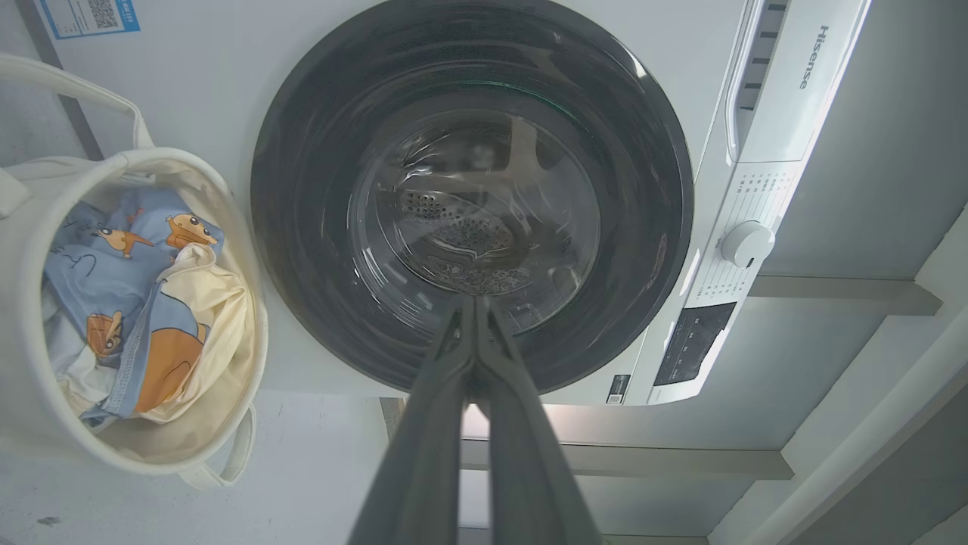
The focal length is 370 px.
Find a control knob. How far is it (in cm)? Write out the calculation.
Position in the image: (748, 244)
Opposite edges: (734, 264), (761, 224)
Size in the image = √((761 − 734)² + (264 − 224)²) = 48 px
True size ≈ 5.2 cm
Depth = focal length × true size ÷ size in the image = 370 × 5.2 ÷ 48 = 40.1 cm
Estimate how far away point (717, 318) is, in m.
0.50
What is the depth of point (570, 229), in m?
0.45
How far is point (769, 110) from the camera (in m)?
0.35
